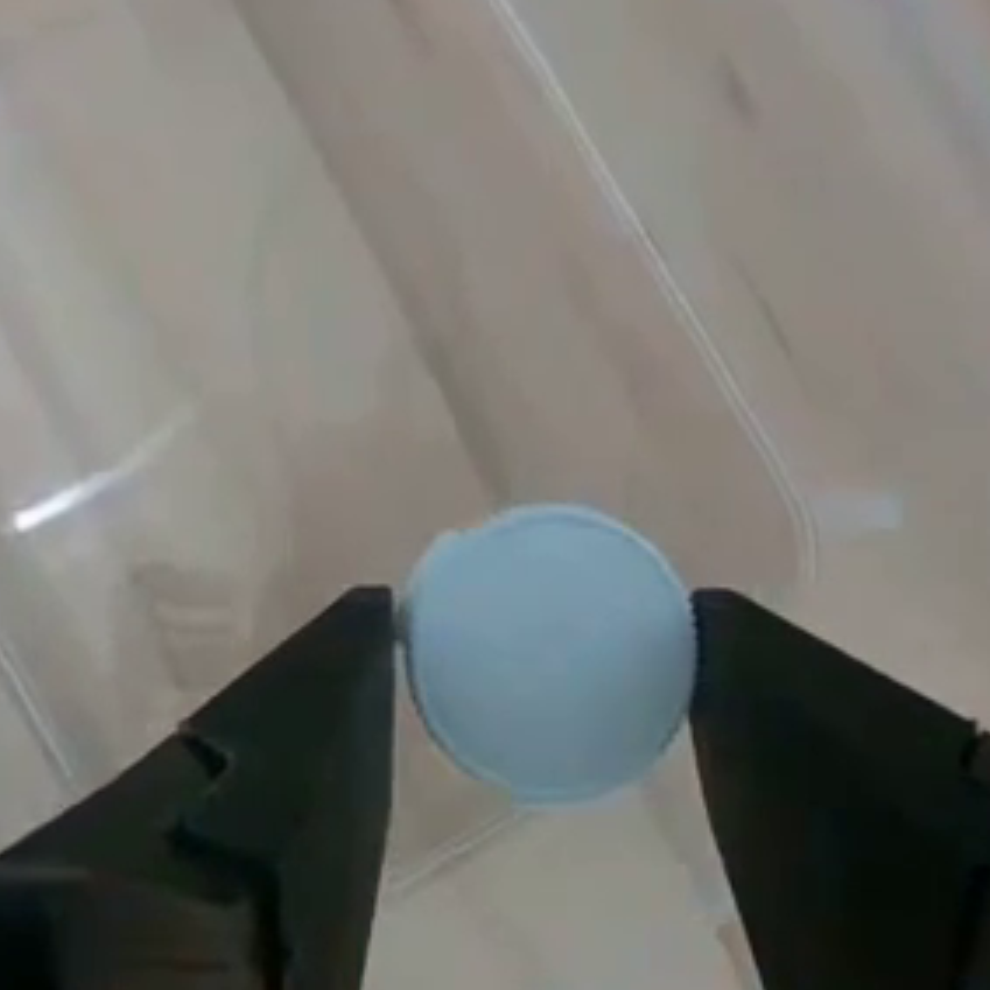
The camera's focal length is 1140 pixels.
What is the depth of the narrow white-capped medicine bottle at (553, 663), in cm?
11.6
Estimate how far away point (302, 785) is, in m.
0.067
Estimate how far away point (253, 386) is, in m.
0.179
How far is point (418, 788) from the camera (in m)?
0.177
